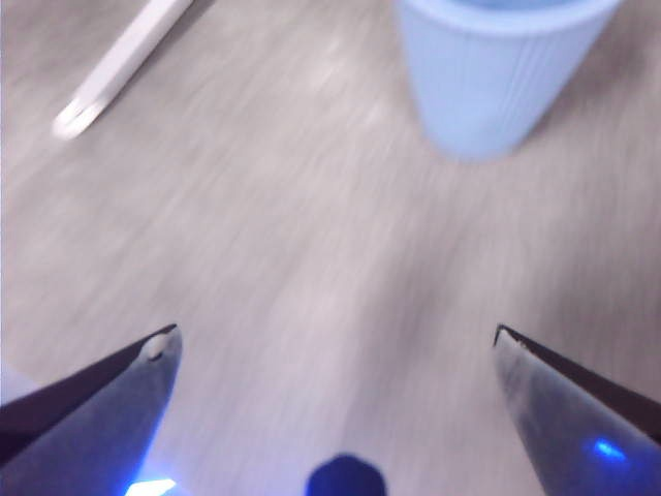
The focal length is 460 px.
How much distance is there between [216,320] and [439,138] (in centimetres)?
14.5

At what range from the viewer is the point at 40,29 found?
12.07 inches

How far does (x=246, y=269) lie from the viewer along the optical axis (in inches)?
9.34

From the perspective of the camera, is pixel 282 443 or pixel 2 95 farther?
pixel 2 95

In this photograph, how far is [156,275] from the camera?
24.3 centimetres

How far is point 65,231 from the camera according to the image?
259 mm

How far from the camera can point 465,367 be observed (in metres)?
0.21

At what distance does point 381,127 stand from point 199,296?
13.0 centimetres

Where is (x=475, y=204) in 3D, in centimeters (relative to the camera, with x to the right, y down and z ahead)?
(6.7, -2.1, 22.9)

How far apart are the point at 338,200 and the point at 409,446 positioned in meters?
0.18

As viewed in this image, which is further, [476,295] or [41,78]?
[41,78]

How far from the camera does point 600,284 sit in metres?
0.21

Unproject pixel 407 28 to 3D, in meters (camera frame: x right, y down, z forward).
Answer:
(0.027, -0.086, 0.185)

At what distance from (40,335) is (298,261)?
0.461 feet

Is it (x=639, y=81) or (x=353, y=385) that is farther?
(x=639, y=81)

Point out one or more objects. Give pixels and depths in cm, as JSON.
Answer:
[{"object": "cup", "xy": [496, 72], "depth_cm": 17.0}]

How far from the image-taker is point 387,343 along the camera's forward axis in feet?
0.71

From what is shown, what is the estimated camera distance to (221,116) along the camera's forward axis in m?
0.27
